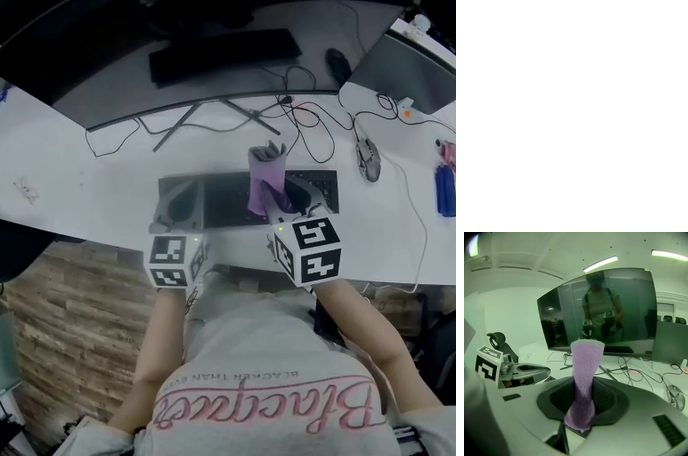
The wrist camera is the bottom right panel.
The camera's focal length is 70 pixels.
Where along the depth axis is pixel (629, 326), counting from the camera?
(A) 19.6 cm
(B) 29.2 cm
A
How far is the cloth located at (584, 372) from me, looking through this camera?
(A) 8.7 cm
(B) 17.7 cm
A
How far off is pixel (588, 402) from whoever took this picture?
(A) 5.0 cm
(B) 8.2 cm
B
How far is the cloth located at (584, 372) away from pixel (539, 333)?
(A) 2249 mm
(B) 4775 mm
A
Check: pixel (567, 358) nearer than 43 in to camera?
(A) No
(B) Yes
B
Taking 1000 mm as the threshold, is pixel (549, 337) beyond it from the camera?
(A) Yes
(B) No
B
